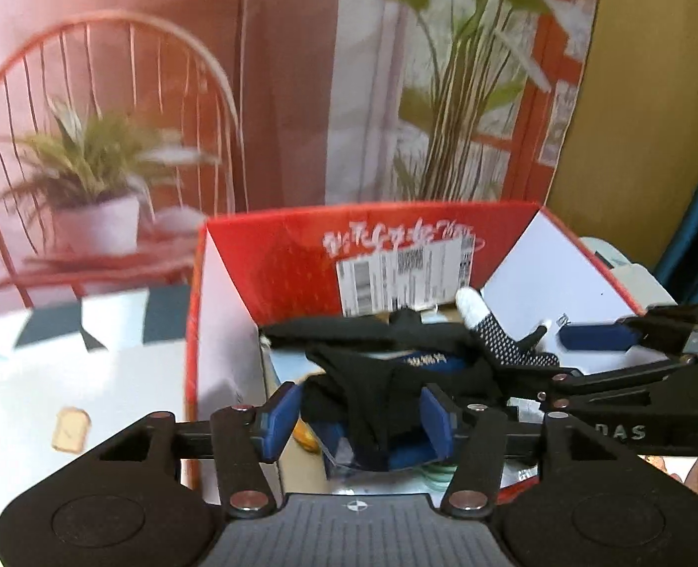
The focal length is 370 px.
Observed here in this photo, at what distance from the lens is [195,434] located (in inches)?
3.44

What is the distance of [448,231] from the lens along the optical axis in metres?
0.302

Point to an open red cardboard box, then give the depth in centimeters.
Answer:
(275, 246), 27.1 centimeters

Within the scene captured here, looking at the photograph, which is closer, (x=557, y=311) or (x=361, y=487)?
(x=361, y=487)

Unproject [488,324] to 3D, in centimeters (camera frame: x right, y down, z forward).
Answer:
(8.4, 2.4, 21.1)

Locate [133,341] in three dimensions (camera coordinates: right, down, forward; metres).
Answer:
(-0.209, 0.054, 0.311)

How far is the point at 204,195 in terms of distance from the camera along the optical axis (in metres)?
0.433

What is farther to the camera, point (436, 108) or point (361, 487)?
point (436, 108)

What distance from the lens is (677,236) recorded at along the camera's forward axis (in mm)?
476

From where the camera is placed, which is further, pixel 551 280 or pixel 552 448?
pixel 551 280

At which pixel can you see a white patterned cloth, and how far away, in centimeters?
(67, 394), 25.5 centimeters

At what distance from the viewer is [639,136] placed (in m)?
0.489

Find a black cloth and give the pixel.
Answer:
(365, 385)

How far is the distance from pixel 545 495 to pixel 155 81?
44.8 cm

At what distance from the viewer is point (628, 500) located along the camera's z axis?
0.143ft

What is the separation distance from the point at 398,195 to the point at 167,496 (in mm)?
499

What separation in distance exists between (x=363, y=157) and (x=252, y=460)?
0.438m

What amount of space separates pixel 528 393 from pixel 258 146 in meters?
0.384

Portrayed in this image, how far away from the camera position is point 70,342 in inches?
11.86

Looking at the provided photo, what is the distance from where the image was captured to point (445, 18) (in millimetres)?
346

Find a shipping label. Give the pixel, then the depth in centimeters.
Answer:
(404, 280), 32.4 centimeters
